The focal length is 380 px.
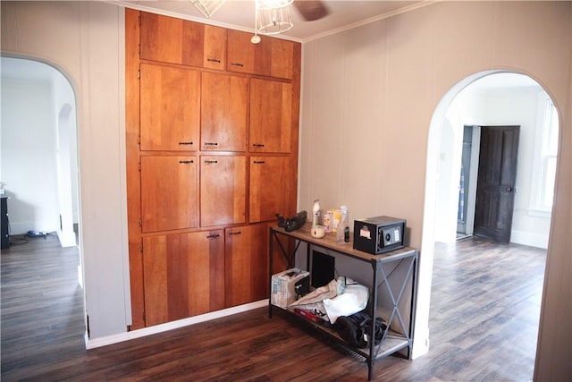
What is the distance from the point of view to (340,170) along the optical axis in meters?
3.51

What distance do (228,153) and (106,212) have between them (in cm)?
113

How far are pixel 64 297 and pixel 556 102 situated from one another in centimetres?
458

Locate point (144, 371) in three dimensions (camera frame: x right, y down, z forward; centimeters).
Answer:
(-101, 129, 272)

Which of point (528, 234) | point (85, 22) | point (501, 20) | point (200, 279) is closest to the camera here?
point (501, 20)

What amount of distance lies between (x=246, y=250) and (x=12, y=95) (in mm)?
5639

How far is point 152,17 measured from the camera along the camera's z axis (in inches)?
118

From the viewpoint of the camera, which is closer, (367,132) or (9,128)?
(367,132)

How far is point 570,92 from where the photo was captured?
2027 mm

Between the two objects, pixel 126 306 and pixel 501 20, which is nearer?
pixel 501 20

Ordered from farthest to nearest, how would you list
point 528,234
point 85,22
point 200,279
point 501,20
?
point 528,234
point 200,279
point 85,22
point 501,20

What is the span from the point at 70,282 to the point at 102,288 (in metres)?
1.79

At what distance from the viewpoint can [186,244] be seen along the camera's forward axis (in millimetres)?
3359

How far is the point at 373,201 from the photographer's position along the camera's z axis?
3199 mm

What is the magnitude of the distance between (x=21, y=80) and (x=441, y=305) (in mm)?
7345

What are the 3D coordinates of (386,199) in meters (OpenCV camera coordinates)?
(0.81, 0.06, 3.08)

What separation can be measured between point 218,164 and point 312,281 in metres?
1.49

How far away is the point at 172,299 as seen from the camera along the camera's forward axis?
11.0 ft

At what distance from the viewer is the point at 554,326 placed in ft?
7.15

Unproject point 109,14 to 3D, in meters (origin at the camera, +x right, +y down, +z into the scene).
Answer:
(-1.32, -1.32, 2.86)

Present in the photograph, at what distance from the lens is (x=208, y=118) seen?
3.35 m

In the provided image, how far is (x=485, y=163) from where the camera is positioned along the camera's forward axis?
691 centimetres

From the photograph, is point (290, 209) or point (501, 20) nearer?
point (501, 20)
